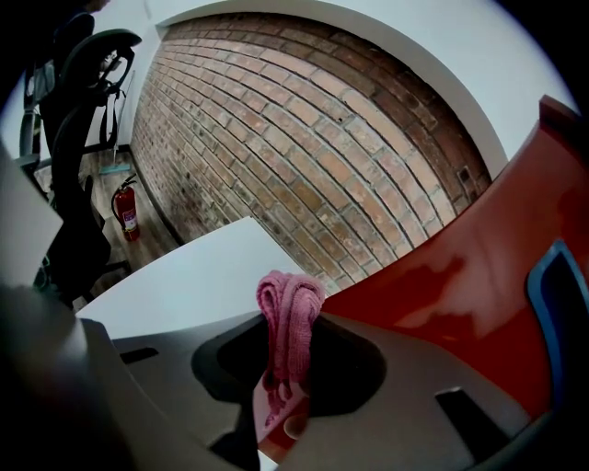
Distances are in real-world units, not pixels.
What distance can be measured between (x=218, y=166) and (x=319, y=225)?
472 mm

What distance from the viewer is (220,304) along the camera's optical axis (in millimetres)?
270

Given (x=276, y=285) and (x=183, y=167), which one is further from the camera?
(x=183, y=167)

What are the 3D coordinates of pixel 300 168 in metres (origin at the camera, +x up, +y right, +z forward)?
(0.213, 0.022, 0.393)

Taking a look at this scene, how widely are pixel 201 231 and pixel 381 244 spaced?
860 millimetres

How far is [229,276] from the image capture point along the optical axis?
32.7cm

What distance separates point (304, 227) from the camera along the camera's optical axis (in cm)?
46.6

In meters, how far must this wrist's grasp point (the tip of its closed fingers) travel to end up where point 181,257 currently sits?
0.30

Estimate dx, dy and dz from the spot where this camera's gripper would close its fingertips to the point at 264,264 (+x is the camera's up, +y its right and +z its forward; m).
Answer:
(-0.026, -0.082, 0.320)

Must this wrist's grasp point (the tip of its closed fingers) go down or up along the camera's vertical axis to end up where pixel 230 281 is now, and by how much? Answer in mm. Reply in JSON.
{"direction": "down", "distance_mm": 53}

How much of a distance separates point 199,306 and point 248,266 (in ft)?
0.56

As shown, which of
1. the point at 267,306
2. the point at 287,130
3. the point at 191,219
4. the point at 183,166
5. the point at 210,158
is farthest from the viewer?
the point at 191,219

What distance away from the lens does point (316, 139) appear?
34.2cm

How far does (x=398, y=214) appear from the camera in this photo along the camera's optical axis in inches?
13.28

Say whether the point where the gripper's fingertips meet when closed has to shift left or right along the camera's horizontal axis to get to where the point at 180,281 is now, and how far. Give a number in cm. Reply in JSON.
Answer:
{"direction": "left", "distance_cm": 23.2}

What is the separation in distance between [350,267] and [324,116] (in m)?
0.48

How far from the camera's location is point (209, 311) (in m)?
0.25

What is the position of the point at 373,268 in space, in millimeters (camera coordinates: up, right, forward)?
(-97, 269, 427)

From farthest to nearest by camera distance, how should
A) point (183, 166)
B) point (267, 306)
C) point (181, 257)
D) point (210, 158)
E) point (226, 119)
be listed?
point (183, 166)
point (210, 158)
point (226, 119)
point (181, 257)
point (267, 306)

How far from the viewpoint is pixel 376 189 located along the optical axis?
0.34 metres

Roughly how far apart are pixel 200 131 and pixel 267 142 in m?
0.38

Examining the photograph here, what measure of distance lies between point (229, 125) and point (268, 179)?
0.900ft

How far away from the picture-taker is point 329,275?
0.50m

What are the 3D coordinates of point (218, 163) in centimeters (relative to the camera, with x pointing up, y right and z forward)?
(31.2, -30.6, 49.0)

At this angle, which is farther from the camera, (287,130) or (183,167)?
(183,167)

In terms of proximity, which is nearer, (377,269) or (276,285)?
(276,285)

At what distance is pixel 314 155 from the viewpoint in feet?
1.19
